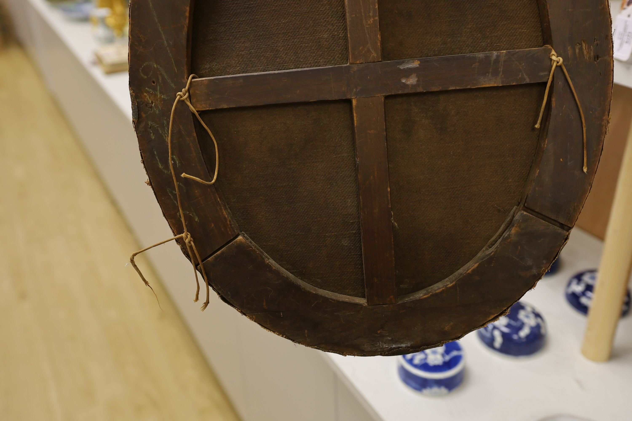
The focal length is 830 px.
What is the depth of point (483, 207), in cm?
76.4
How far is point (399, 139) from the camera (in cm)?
74.9
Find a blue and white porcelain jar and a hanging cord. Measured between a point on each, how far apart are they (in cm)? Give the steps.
Blue and white porcelain jar: pixel (516, 332), depth ≈ 119.9 cm
Hanging cord: pixel (175, 184), depth ≈ 73.3 cm
Gap in the image plane ≈ 45.6 cm
Depth gap = 119.9 - 73.3 = 46.6 cm
Distance = √(gap in the image plane² + depth gap²) = √(45.6² + 46.6²) = 65.2 cm
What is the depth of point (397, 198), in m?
0.759
